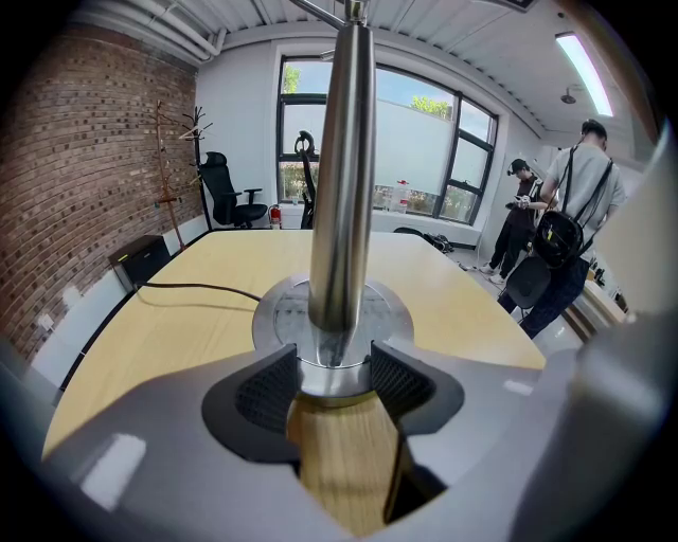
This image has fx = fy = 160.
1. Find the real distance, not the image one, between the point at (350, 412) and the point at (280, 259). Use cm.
About 24.9 centimeters, straight-line.
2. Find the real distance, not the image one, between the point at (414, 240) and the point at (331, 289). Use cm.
About 39.2 centimeters, straight-line.
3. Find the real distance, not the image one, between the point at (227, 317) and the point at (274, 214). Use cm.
About 206.6 centimeters, straight-line.
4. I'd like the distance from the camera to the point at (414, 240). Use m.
The camera is 0.411 meters from the point at (414, 240).
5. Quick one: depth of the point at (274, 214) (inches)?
Around 77.3 inches.
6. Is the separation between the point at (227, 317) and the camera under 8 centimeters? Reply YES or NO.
NO
